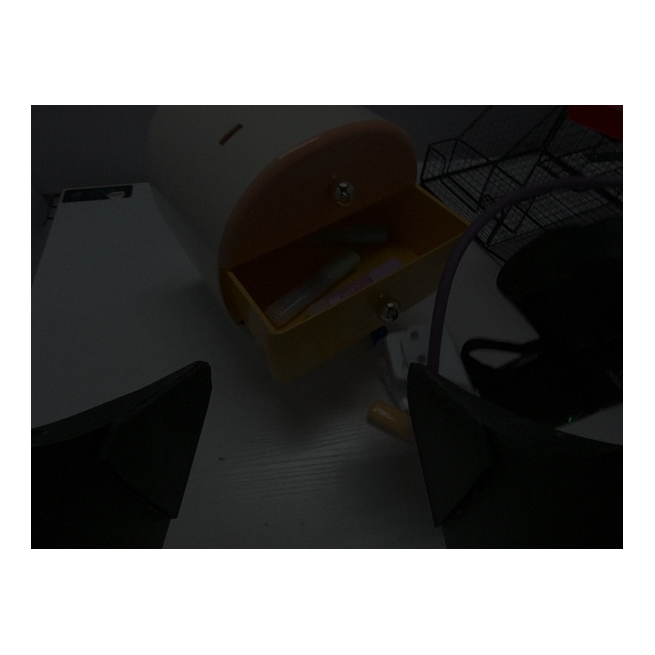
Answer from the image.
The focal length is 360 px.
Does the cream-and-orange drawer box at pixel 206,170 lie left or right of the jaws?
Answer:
left
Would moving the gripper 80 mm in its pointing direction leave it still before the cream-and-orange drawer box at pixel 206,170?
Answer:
yep
